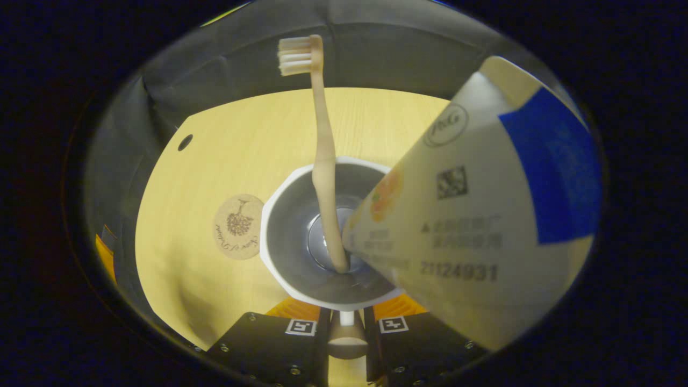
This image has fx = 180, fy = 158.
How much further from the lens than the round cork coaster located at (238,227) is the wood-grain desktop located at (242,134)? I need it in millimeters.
about 68 mm
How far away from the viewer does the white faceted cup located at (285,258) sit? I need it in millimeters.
about 88 mm
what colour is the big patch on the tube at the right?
bright blue
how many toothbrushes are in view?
just one
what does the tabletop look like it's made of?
It looks like light wood or a wood-grain laminate.
